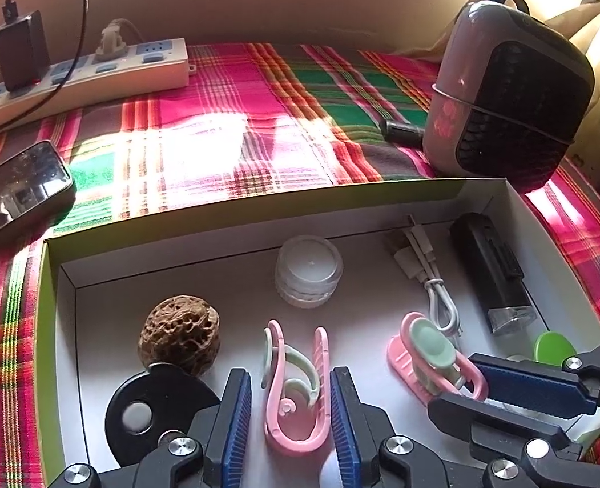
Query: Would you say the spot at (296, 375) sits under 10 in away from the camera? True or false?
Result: True.
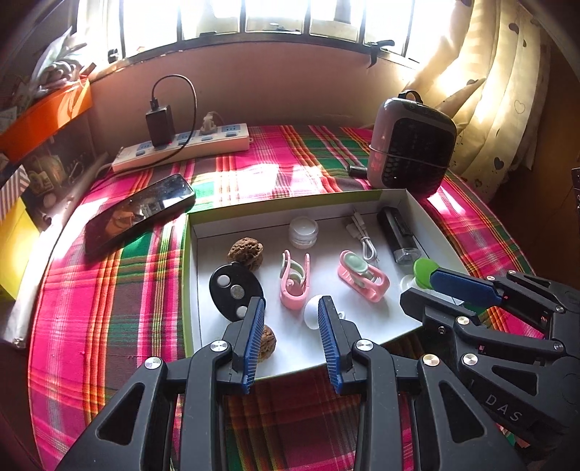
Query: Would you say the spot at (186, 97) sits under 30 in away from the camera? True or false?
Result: True.
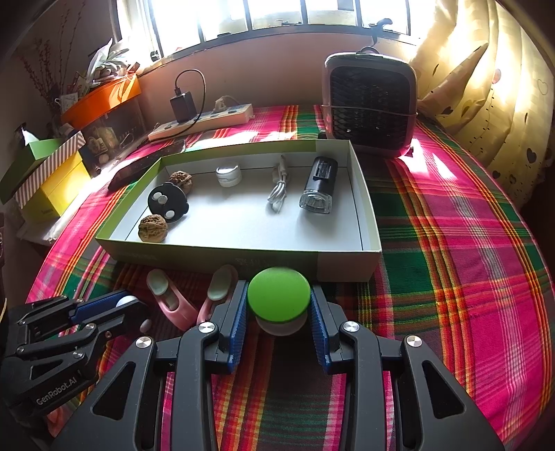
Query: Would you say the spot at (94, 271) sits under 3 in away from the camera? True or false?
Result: False.
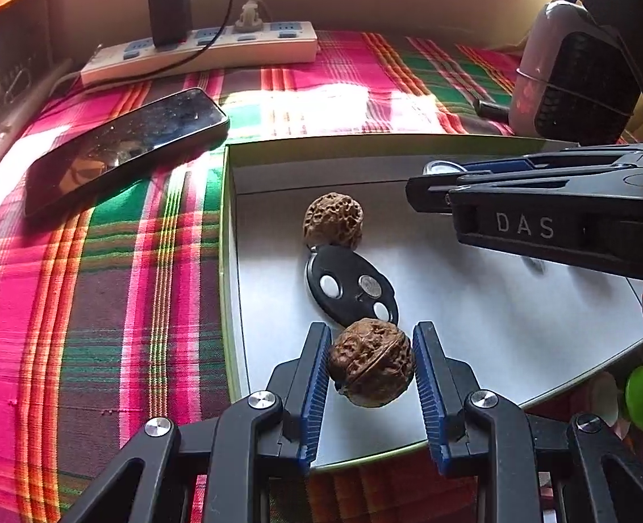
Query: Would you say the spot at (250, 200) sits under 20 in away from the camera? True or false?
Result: True.
